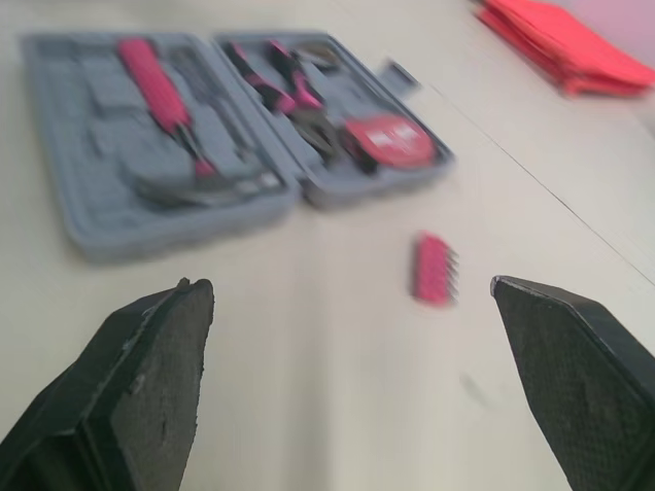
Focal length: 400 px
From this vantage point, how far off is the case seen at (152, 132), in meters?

0.253 m

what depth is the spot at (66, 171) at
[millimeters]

209 mm

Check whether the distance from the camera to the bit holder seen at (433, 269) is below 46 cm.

Yes

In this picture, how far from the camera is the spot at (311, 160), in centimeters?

26.2 cm

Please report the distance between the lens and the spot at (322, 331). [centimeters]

19.7 cm

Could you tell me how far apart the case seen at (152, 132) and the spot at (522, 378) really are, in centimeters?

24.7 cm

